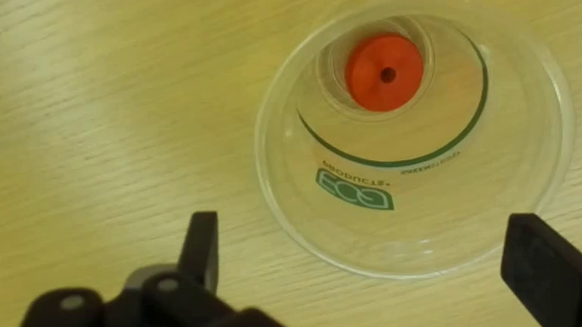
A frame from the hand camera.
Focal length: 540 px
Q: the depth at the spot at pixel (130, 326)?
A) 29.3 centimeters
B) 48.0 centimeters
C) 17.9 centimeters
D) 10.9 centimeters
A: D
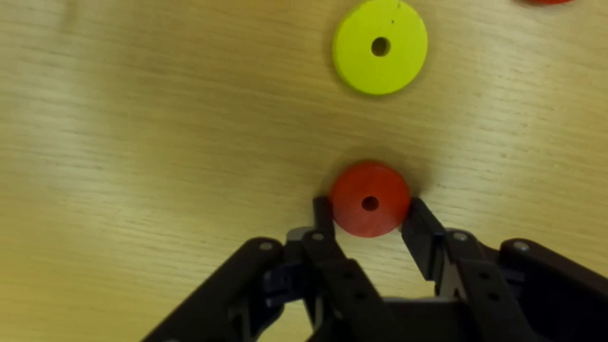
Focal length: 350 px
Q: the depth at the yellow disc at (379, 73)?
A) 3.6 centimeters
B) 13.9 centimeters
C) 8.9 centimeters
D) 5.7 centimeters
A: B
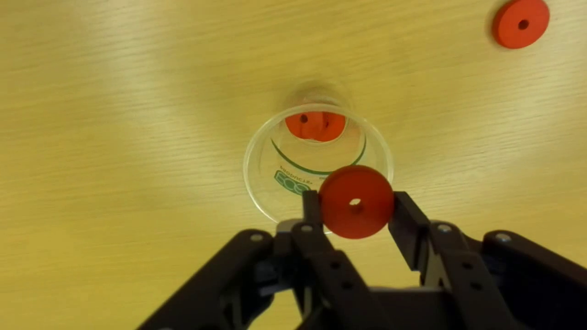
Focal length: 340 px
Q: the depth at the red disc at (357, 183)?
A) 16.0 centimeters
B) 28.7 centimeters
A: A
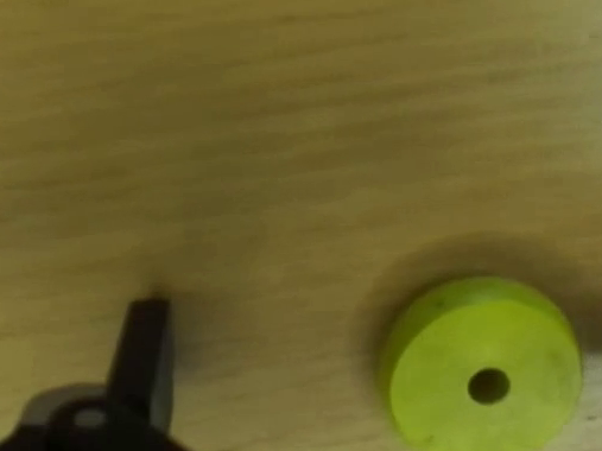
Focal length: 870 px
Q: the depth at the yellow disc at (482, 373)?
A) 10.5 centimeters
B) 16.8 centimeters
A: B
